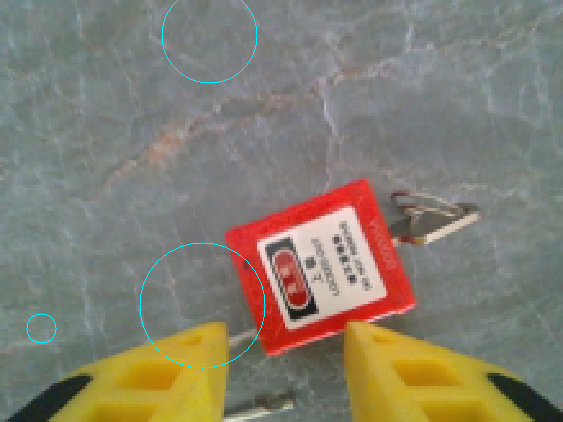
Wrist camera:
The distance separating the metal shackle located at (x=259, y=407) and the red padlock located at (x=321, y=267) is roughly 2 inches.
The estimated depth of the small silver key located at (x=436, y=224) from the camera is 4 inches.
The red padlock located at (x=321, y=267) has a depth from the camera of 4 inches.
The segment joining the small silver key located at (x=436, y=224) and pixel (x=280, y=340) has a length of 2 inches.
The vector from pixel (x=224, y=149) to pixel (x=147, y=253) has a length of 2 inches.
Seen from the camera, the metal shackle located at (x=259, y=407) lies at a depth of 5 inches.
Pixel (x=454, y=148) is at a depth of 4 inches.
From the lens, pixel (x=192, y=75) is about 5 inches away.
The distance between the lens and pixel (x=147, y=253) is 5 inches.
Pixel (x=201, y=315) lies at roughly 5 inches from the camera.
